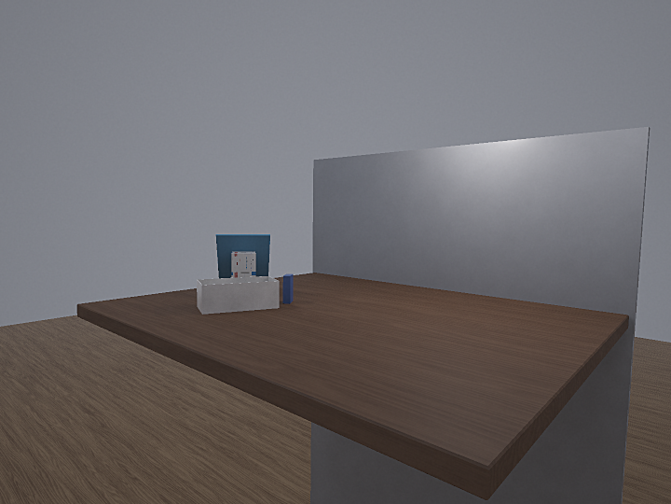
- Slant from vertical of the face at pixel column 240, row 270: 0 degrees
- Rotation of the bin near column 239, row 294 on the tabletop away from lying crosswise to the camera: 25 degrees
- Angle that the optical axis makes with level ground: 5 degrees
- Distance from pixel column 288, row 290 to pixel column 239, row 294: 12.2 centimeters
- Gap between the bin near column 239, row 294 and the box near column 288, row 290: 2.2 centimeters
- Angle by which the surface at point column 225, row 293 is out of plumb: 0 degrees
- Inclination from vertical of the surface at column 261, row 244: 40 degrees
